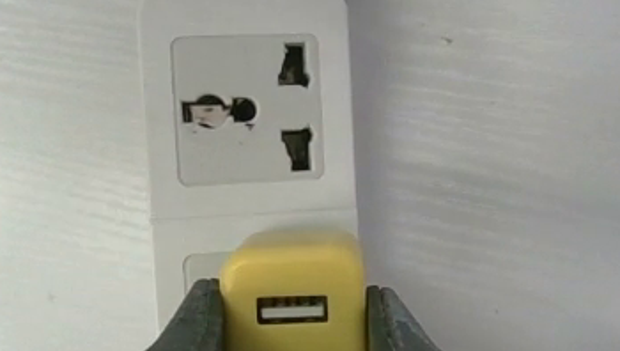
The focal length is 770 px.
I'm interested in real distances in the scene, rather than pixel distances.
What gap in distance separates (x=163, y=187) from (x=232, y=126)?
2.1cm

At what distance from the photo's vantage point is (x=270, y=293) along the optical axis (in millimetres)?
133

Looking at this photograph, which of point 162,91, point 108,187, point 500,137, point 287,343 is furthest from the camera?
point 108,187

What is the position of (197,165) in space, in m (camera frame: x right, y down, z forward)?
(-0.026, -0.002, 0.178)

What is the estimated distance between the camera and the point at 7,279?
24.2 cm

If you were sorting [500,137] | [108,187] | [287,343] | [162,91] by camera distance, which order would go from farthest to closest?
[108,187], [500,137], [162,91], [287,343]

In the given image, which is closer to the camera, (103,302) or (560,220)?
(560,220)

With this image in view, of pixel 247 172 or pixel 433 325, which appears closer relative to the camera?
pixel 247 172

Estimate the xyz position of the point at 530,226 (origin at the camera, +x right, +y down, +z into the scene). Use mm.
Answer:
(57, 13, 198)

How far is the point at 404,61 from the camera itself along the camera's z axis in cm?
20.4

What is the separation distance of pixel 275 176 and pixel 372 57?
0.049 m

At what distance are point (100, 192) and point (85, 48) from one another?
0.043 meters

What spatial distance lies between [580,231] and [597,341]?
0.094 feet

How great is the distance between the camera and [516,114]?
19.7 cm

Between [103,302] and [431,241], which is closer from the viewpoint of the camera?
[431,241]

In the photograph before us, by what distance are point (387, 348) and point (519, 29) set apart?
0.115m

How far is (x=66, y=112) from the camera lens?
233 millimetres

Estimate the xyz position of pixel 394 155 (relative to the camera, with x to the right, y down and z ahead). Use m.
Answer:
(0.023, -0.005, 0.206)

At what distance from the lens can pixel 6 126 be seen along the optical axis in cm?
23.9

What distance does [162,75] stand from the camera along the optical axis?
17.9cm

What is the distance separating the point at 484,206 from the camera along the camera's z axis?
201 mm

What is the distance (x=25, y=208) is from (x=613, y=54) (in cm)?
17.6

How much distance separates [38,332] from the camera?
0.241 m
